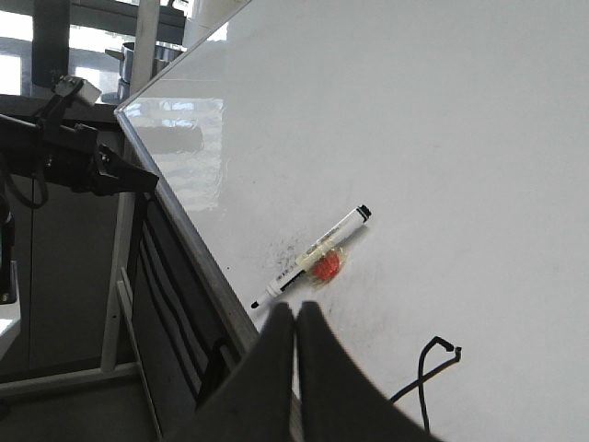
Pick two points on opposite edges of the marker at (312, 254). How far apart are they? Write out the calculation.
Actual size: about 14.3 cm
Edges: (252, 307), (367, 208)
Size in pixels = sqrt((367 - 252)^2 + (307 - 208)^2) = 152 px
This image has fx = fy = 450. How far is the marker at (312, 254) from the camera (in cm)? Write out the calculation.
Distance = focal length * actual size / size in pixels = 450 * 14.3 / 152 = 42.3 cm
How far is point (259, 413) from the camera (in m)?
0.07
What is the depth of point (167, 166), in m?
0.69
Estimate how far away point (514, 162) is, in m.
0.38
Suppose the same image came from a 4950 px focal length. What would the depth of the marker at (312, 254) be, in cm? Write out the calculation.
Distance = focal length * actual size / size in pixels = 4950 * 14.3 / 152 = 465.7 cm
